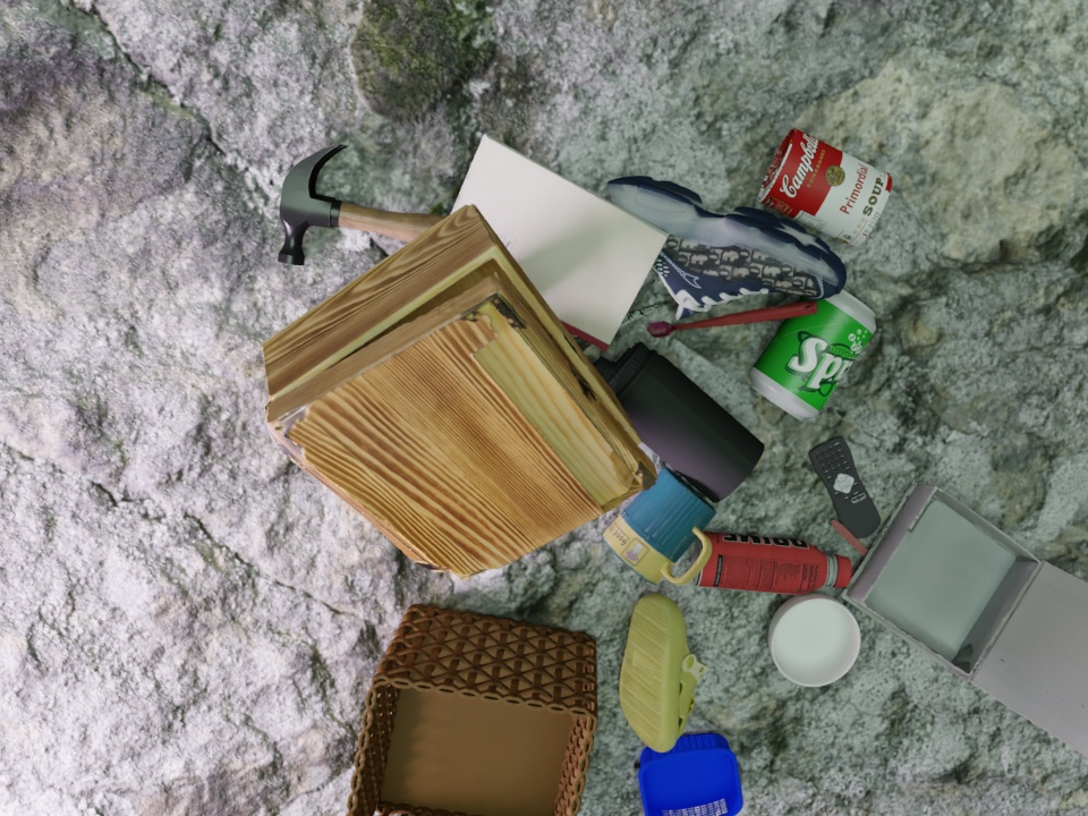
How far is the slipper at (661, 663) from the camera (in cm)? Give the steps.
Edges: (675, 603), (647, 747)
Real span across the line of sight: about 16.7 cm
Span in the image = sqrt((675 - 647)^2 + (747 - 603)^2) = 147 px
Focal length: about 1040 px
Distance from the camera = focal length * real span / span in the image = 1040 * 16.7 / 147 = 118.1 cm
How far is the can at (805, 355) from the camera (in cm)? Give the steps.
Edges: (851, 294), (774, 404)
Real span across the line of sight: about 14.6 cm
Span in the image = sqrt((851 - 774)^2 + (404 - 294)^2) = 134 px
Distance from the camera = focal length * real span / span in the image = 1040 * 14.6 / 134 = 113.3 cm
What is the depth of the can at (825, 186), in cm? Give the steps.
Edges: (771, 162), (880, 215)
Real span across the line of sight: about 13.0 cm
Span in the image = sqrt((880 - 771)^2 + (215 - 162)^2) = 121 px
Distance from the camera = focal length * real span / span in the image = 1040 * 13.0 / 121 = 111.7 cm
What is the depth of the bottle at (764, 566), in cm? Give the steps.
Edges: (706, 561), (851, 574)
Real span across the line of sight: about 16.6 cm
Span in the image = sqrt((851 - 706)^2 + (574 - 561)^2) = 146 px
Distance from the camera = focal length * real span / span in the image = 1040 * 16.6 / 146 = 118.2 cm
